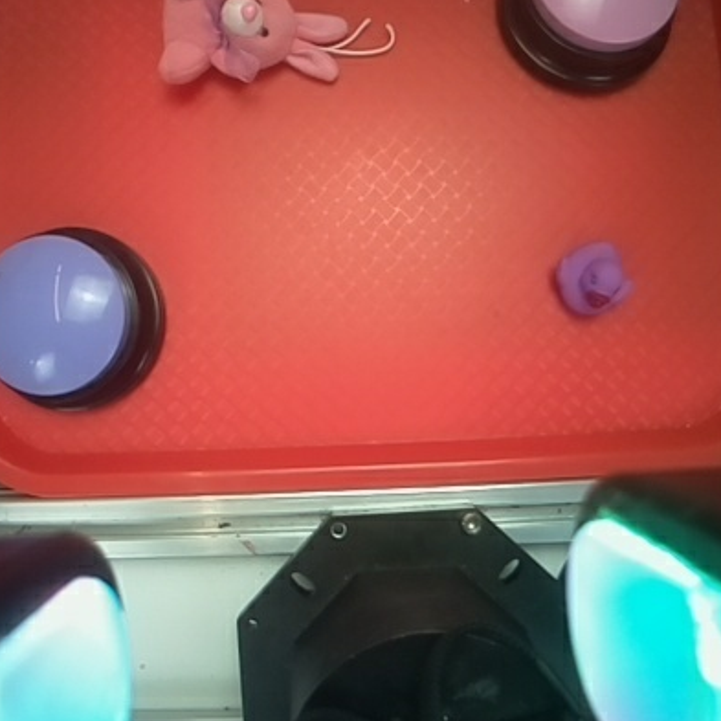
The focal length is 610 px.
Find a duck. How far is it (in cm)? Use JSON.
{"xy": [593, 279], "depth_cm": 30.2}
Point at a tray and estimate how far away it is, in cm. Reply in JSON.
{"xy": [349, 182], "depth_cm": 32.1}
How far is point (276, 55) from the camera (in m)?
0.31
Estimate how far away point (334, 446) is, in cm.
31.3
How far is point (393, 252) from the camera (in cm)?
31.9
